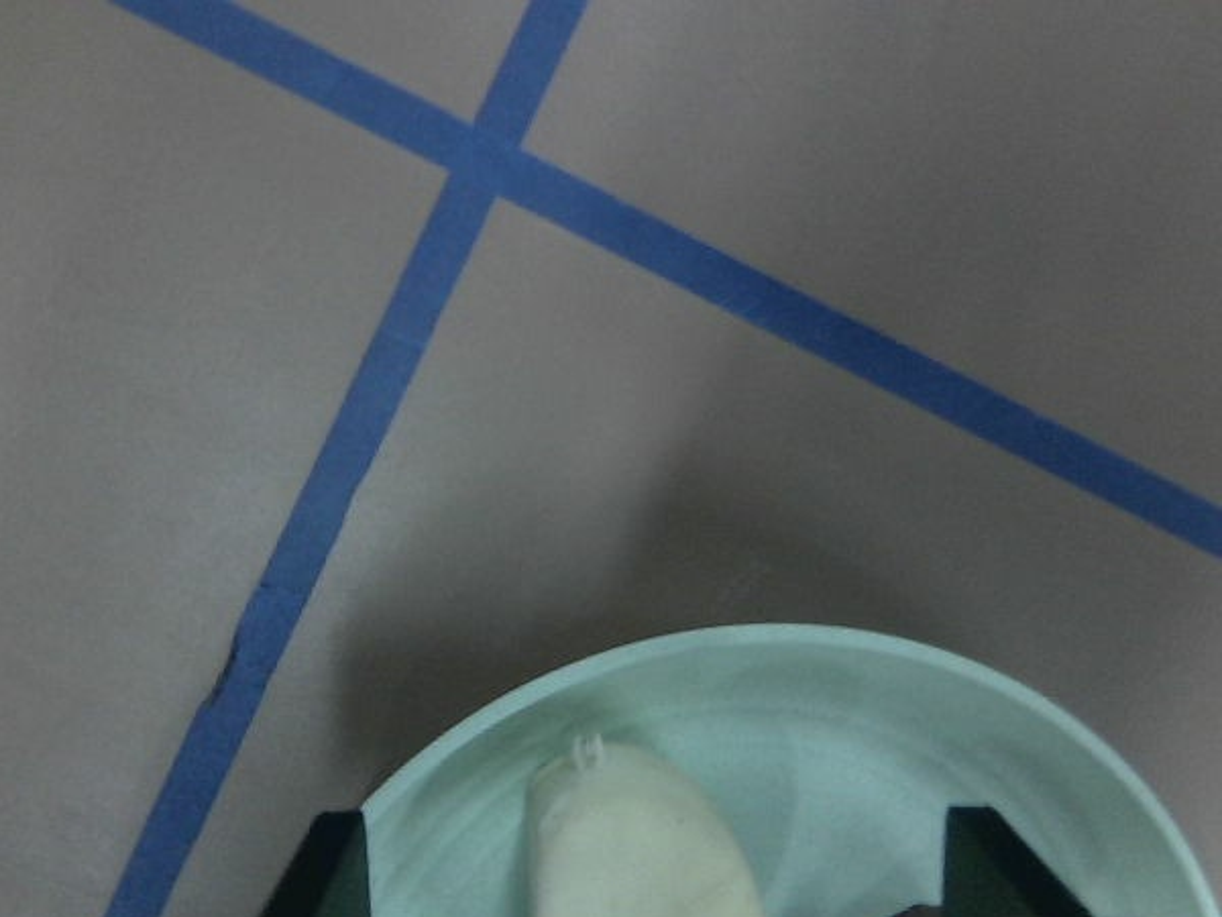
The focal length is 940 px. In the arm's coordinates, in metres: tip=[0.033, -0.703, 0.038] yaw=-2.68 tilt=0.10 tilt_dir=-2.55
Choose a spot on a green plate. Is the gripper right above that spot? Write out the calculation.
Green plate: pixel (836, 742)
Where the gripper would land: (648, 830)
Offset right in the picture ≈ 0.044 m
Offset up in the picture ≈ 0.003 m
Picture right, in the arm's axes = (cos(yaw), sin(yaw)) = (cos(-2.68), sin(-2.68)) = (-0.895, -0.445)
Picture up, in the arm's axes = (-sin(yaw), cos(yaw)) = (0.445, -0.895)
Move = offset right × picture right + offset up × picture up = 0.044 × (-0.895, -0.445) + 0.003 × (0.445, -0.895) = (-0.038, -0.022) m
Target = tip + move = (0.033, -0.703) + (-0.038, -0.022) = (-0.005, -0.725) m
Length of the move = √((-0.038)² + (-0.022)²) = 0.044 m
Lined up (within 0.02 m)? 0.044 ≥ 0.02, so no
